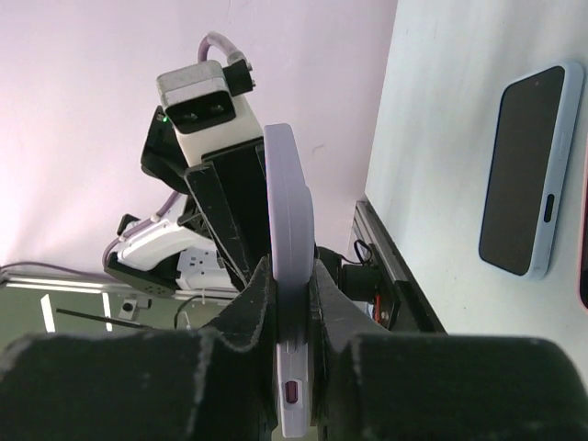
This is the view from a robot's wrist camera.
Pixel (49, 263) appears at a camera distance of 0.956 metres.
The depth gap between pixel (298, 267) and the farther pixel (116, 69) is 0.652 metres.
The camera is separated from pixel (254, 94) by 0.787 metres.
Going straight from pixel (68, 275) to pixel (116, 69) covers 0.564 metres.
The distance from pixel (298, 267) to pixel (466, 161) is 0.319 metres.
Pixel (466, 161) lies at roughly 0.368 metres from the camera.
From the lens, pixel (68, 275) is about 0.967 metres away.
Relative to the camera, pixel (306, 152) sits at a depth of 0.837 metres.
